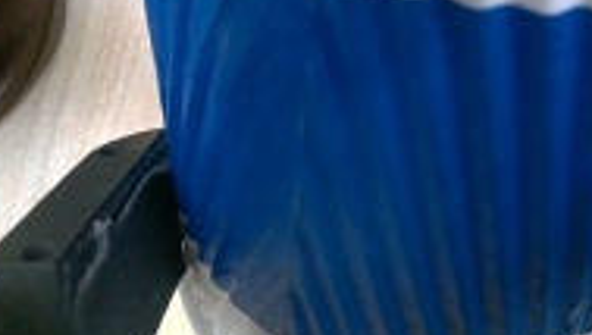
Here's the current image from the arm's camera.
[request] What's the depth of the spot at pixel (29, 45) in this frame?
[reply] 17.6 centimetres
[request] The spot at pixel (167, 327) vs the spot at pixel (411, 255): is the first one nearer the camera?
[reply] no
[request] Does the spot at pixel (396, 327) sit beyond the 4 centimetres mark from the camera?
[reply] yes
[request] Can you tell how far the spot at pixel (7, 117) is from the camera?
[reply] 18.6 centimetres
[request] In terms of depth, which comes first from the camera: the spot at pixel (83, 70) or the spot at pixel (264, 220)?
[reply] the spot at pixel (264, 220)
